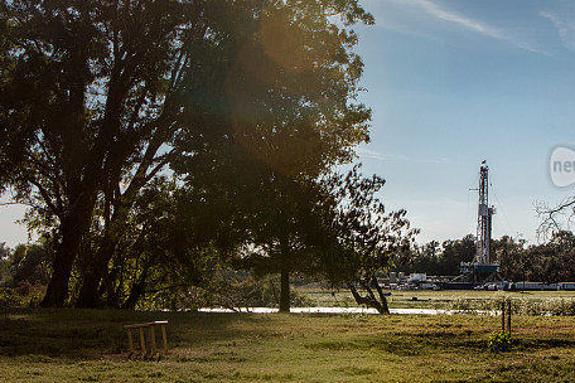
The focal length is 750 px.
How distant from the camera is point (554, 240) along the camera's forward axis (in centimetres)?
3204

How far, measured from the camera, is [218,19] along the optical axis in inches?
1277

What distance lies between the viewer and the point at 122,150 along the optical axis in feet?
107

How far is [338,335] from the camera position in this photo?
24.6 metres

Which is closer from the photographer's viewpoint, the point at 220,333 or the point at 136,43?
the point at 220,333

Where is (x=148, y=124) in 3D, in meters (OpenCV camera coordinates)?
(-6.21, -3.03, 33.59)

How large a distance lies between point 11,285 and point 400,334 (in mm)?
63764

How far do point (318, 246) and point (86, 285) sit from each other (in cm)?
1122

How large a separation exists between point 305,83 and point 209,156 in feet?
18.7

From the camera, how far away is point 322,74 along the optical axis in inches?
1364

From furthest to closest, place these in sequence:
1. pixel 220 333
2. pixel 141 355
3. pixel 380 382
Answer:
pixel 220 333, pixel 141 355, pixel 380 382

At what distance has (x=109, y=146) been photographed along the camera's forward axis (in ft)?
107

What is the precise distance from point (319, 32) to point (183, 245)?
12027 millimetres

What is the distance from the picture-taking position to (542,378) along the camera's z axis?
1646 centimetres

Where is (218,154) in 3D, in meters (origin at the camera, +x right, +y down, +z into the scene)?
(-2.88, -1.58, 31.56)

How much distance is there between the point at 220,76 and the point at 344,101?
24.7 ft

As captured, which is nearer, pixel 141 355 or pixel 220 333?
pixel 141 355

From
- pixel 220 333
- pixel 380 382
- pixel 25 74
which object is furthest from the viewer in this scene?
pixel 25 74

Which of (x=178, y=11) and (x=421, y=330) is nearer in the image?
(x=421, y=330)

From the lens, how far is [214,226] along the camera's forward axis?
3463 centimetres

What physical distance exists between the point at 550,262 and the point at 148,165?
64.6 feet

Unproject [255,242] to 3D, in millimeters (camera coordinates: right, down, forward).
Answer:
(-1575, 2517, 37170)

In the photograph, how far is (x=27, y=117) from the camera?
1175 inches
